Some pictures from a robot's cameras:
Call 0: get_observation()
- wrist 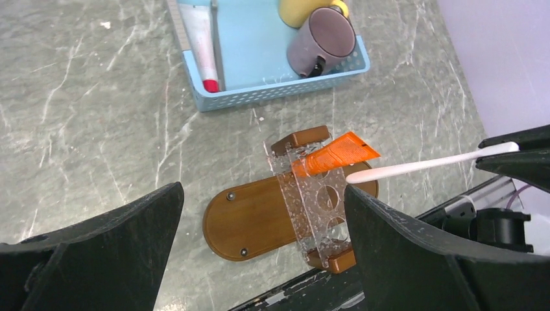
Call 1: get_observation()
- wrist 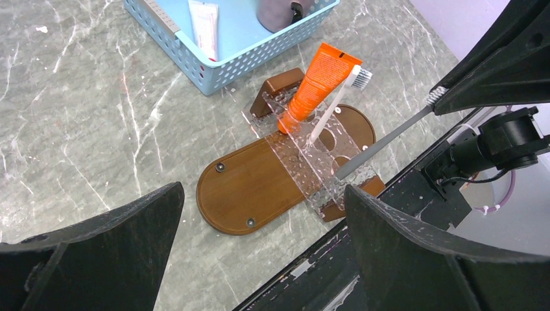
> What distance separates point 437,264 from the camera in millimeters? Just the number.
65
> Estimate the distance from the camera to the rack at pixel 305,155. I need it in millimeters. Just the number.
333
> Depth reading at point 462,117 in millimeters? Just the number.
613
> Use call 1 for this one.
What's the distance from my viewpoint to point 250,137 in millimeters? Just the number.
413
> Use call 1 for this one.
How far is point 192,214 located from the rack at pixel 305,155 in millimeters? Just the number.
156
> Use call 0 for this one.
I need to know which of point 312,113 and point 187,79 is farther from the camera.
point 312,113
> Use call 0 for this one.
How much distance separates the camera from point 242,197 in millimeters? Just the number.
395
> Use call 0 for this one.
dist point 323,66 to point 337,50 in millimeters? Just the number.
40
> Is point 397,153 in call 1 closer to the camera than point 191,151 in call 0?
No
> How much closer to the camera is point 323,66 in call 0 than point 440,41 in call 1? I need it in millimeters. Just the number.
272
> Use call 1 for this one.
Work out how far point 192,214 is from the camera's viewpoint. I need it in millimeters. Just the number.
345
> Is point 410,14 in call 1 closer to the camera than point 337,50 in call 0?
No
